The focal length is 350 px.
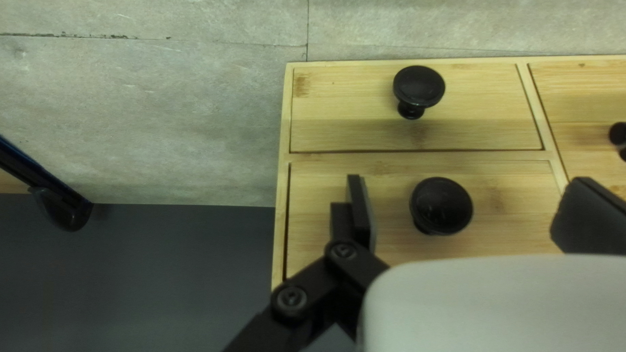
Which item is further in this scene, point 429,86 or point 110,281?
point 110,281

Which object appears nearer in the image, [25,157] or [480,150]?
[480,150]

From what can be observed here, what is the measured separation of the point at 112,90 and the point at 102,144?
0.102 metres

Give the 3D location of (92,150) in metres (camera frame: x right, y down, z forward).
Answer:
(-0.239, -0.028, 0.378)

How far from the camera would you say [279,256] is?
0.189 m

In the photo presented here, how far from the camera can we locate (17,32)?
0.238m

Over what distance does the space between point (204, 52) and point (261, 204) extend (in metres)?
0.291

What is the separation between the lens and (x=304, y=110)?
9.17 inches

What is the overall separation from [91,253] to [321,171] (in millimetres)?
455

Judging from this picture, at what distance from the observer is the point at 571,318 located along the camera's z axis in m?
0.067

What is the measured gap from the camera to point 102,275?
0.496 metres

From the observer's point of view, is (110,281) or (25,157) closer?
(25,157)

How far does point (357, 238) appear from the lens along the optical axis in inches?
4.42

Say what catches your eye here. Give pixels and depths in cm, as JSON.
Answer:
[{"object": "knob", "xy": [441, 205], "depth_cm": 17.6}]

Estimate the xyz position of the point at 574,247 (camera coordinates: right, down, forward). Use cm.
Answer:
(10.5, 2.9, 14.0)

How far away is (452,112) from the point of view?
0.228m

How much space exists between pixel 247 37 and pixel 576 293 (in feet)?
0.746

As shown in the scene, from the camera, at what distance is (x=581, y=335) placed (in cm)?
6.4
